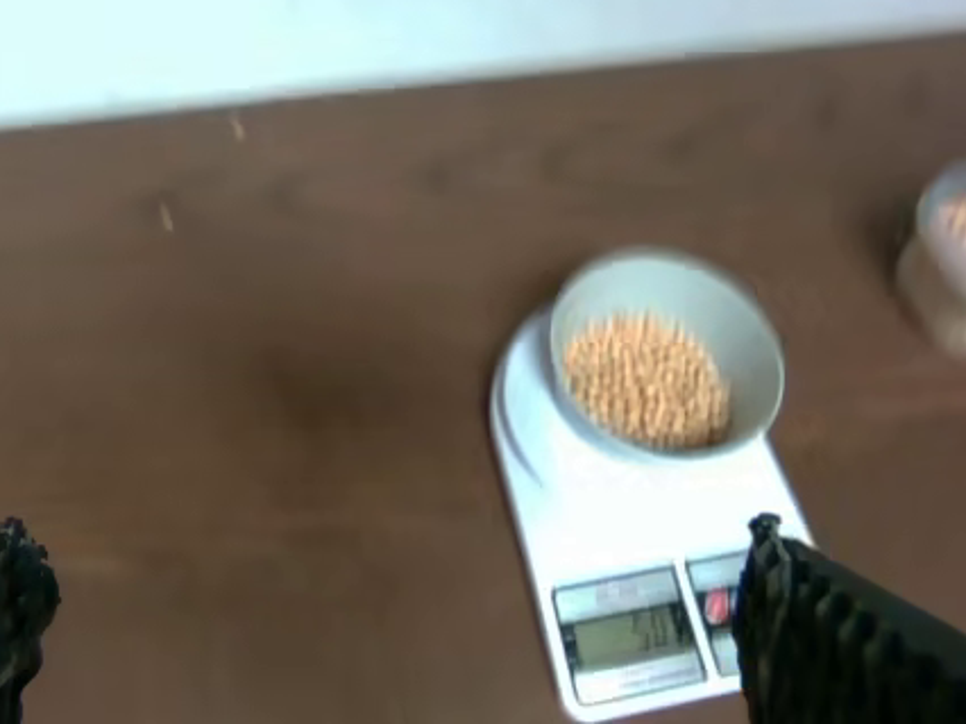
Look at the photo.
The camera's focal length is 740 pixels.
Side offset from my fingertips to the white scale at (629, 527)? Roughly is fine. It comes to 12 cm to the right.
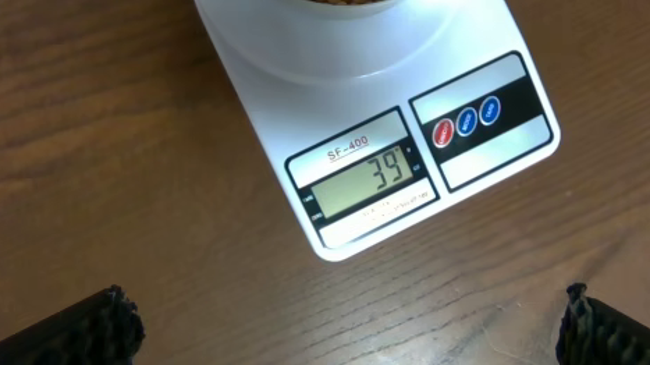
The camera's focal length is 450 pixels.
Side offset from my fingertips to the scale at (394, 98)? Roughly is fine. It comes to 2 cm to the right.
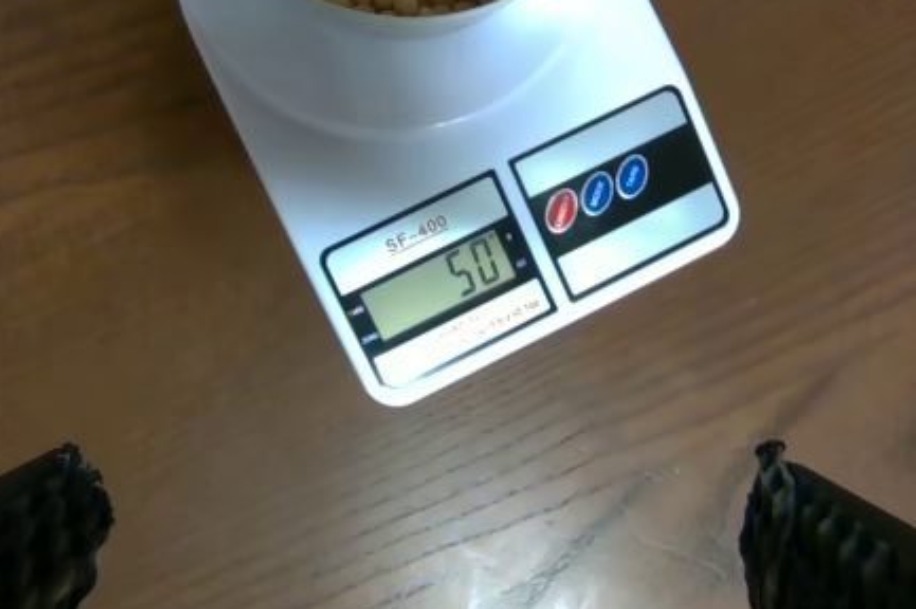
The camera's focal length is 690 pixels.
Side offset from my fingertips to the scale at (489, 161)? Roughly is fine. It comes to 2 cm to the right.
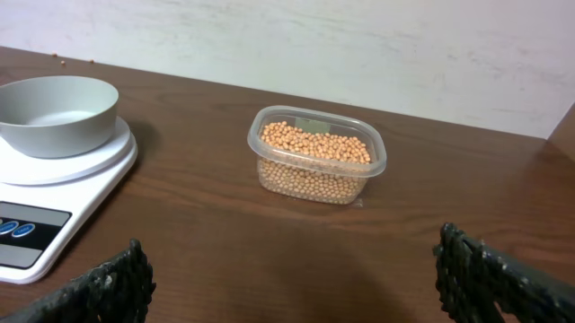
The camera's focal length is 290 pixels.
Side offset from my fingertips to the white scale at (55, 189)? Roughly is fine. It comes to 23 cm to the left.
